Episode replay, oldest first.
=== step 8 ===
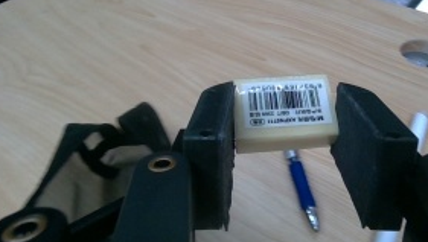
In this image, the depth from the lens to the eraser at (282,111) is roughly 8.8 cm.
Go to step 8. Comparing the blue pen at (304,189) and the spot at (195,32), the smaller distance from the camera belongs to the blue pen at (304,189).
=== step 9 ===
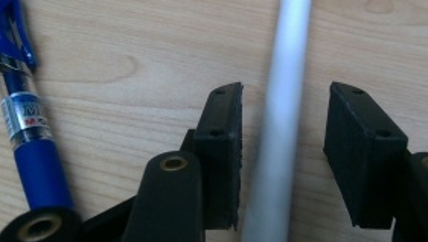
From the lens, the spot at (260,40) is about 13.1 cm away.
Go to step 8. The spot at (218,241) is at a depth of 23.8 cm.
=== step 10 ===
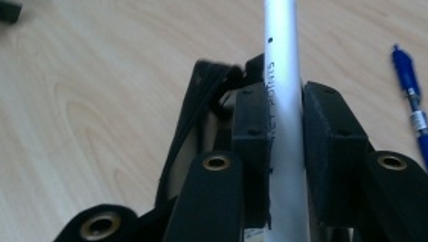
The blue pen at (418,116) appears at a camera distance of 23.2 cm.
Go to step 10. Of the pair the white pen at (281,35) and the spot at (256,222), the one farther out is the white pen at (281,35).
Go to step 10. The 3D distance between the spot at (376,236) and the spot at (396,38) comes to 28.0 cm.
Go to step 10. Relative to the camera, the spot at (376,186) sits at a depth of 6.4 cm.
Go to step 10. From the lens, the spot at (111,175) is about 26.0 cm away.
